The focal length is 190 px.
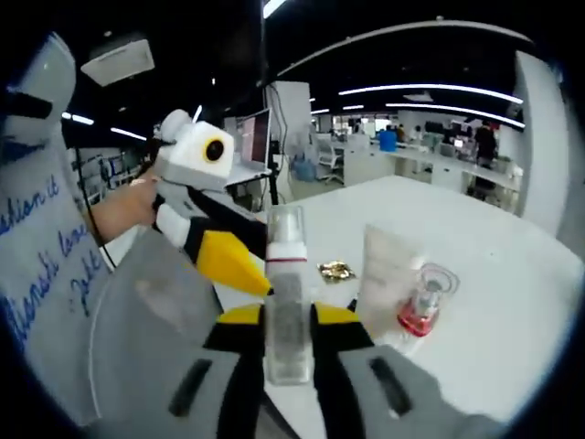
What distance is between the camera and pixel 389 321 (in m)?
0.142

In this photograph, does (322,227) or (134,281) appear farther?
(322,227)

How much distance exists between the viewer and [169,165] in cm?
14.0

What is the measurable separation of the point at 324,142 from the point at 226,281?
3.685 metres

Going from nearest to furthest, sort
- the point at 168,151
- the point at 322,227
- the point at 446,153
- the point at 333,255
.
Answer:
the point at 168,151 < the point at 333,255 < the point at 322,227 < the point at 446,153

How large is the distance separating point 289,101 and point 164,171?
4675 millimetres

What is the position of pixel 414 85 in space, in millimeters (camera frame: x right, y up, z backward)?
(2996, 3219, -3057)

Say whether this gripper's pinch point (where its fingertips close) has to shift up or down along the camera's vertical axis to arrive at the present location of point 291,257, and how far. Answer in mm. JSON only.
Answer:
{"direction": "up", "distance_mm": 32}

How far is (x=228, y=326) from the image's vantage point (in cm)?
8.0

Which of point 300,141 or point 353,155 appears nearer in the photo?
point 353,155

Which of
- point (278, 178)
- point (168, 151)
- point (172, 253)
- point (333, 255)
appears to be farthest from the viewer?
point (278, 178)

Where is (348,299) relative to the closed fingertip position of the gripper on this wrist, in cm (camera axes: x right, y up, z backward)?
(9.1, -8.6, -17.7)

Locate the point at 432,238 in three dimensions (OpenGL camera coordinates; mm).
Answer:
(401, -55, -431)

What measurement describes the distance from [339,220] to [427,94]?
5.691 metres

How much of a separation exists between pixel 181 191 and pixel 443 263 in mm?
504

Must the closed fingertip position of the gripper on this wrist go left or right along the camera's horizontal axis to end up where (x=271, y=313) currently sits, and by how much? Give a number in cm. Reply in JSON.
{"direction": "left", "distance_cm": 2.2}

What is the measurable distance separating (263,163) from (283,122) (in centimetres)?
391.0

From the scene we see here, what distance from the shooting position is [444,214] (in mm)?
549

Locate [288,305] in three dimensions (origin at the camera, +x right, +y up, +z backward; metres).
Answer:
(-0.001, -0.049, -0.102)

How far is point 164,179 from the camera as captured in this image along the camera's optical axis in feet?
0.476

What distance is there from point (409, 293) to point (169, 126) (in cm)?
27.0

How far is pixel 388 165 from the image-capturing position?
8.121 feet

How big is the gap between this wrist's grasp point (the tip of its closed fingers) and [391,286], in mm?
80

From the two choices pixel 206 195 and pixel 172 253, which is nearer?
pixel 206 195

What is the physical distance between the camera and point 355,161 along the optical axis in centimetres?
286.3

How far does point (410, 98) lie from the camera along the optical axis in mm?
3827

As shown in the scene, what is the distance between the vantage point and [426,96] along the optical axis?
345.0 centimetres
